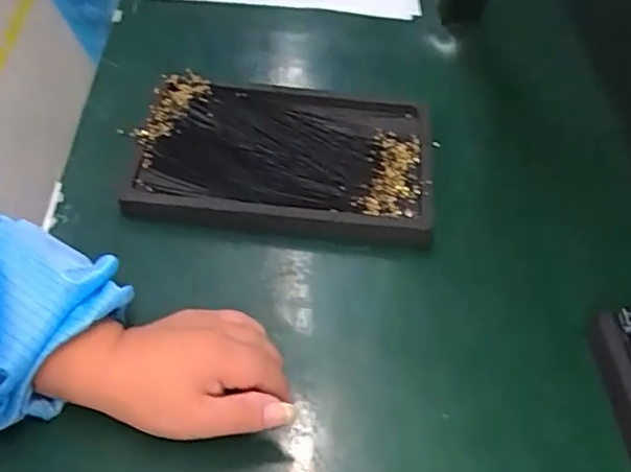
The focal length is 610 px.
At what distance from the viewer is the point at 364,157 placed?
513 mm

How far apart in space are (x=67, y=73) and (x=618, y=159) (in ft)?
6.227

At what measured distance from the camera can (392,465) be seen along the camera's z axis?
377 millimetres

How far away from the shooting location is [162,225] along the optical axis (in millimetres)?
477

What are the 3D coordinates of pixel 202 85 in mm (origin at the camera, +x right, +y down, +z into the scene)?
(-101, -135, 549)

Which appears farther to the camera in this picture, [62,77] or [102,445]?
[62,77]

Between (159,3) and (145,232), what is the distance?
0.305 m

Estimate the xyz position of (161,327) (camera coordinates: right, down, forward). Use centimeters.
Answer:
(-9.5, 5.6, 37.9)

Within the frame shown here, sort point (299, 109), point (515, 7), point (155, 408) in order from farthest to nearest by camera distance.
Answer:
1. point (515, 7)
2. point (299, 109)
3. point (155, 408)

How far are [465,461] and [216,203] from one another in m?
0.259

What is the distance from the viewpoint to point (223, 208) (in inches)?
18.94

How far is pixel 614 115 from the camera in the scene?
0.811m

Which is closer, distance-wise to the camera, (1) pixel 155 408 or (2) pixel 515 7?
(1) pixel 155 408

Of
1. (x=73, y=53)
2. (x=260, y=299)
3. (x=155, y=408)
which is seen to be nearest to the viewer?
(x=155, y=408)

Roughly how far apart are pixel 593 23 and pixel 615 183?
0.402 m

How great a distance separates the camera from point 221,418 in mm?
356

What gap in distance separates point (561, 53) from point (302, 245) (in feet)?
3.073

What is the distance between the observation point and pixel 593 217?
965 mm

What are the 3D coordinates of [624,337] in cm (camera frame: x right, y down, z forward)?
(20.9, 6.9, 41.5)

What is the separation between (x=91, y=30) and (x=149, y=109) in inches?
21.87

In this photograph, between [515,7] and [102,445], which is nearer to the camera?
[102,445]

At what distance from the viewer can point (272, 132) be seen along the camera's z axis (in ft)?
1.748

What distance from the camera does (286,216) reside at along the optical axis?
0.474 metres
